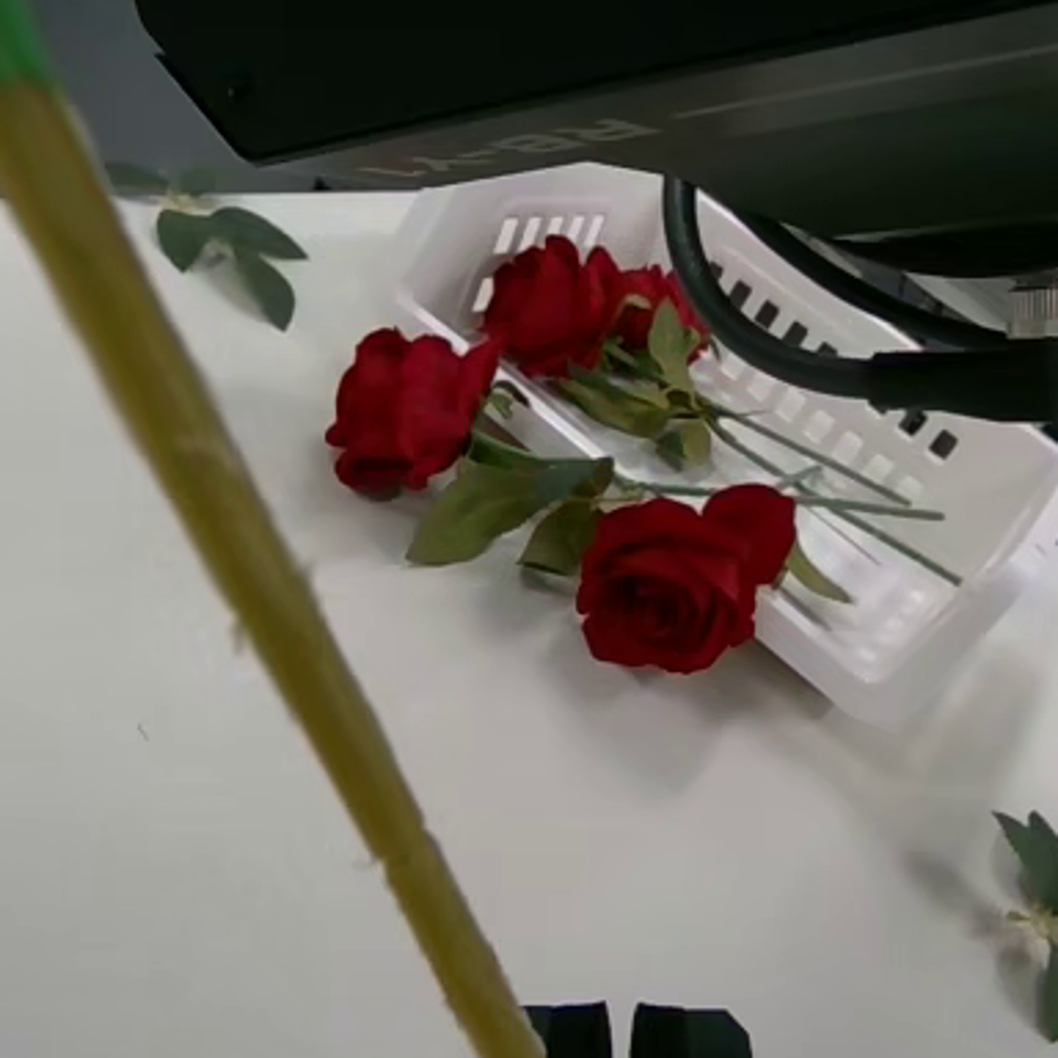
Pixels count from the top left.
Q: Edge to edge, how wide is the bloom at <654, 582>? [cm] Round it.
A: 9 cm.
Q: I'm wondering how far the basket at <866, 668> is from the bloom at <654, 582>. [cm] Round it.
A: 12 cm.
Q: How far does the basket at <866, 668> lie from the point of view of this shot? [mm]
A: 506 mm.
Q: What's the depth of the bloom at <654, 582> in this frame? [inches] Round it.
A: 18 in.
